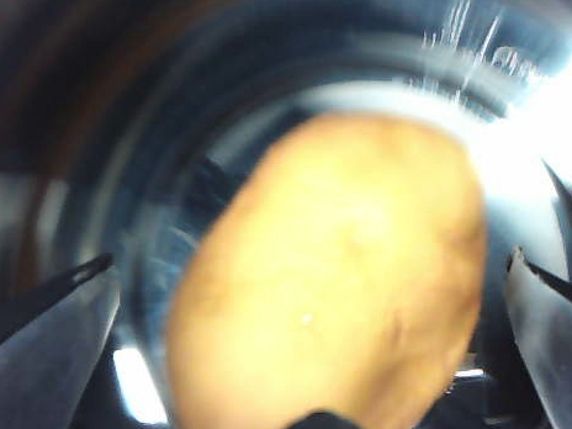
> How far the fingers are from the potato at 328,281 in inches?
1.5in
